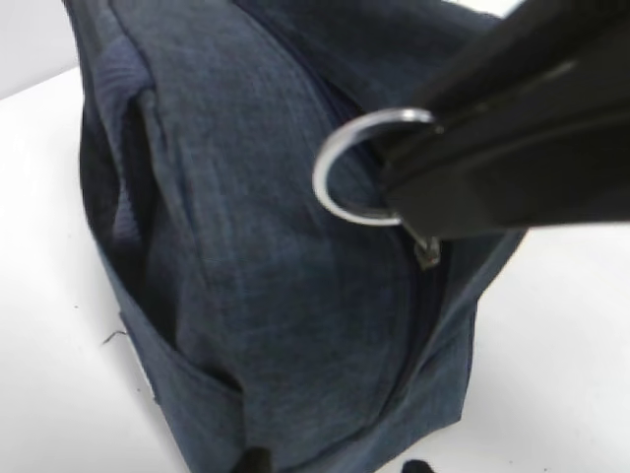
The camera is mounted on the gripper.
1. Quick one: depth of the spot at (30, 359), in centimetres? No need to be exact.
about 29 centimetres
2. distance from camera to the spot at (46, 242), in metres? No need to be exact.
about 0.35 metres
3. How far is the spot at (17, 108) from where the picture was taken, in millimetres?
about 434 millimetres
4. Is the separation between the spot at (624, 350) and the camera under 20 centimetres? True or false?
false
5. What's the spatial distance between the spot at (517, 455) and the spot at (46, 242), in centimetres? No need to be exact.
about 33 centimetres
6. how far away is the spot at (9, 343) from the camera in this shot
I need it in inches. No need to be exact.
about 12 inches
